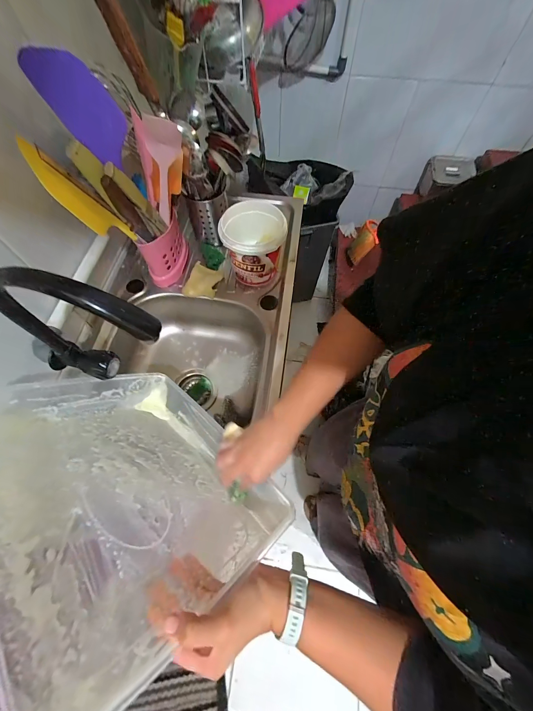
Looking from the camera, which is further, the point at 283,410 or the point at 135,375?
the point at 135,375

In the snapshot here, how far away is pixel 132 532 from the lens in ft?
1.066

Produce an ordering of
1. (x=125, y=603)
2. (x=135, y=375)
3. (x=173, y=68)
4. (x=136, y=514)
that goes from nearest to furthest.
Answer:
1. (x=125, y=603)
2. (x=136, y=514)
3. (x=135, y=375)
4. (x=173, y=68)

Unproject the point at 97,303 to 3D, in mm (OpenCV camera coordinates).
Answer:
(-155, -48, 258)

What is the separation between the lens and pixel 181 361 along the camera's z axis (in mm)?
679

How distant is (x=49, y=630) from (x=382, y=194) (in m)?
1.733

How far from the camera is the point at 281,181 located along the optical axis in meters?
1.209

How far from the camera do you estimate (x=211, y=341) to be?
0.700 meters

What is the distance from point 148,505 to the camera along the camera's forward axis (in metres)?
0.359

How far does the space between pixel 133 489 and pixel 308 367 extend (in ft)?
0.916

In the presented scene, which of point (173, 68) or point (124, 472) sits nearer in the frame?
point (124, 472)

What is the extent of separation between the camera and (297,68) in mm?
1063

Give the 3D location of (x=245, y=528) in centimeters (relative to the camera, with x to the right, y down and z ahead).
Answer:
(-2.8, 23.5, 38.3)

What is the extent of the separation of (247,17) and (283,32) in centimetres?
51.5

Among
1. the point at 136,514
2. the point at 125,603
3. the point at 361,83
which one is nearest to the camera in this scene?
the point at 125,603

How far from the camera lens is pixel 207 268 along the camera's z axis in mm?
638

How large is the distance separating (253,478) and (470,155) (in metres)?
1.538

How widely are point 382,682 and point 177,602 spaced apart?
19.7 cm

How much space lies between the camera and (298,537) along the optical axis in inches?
41.87

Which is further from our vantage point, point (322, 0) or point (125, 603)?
point (322, 0)

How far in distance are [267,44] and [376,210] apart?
831mm

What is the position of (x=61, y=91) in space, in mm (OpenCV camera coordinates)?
(-225, -290, 310)

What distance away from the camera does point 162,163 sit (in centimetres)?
42.3
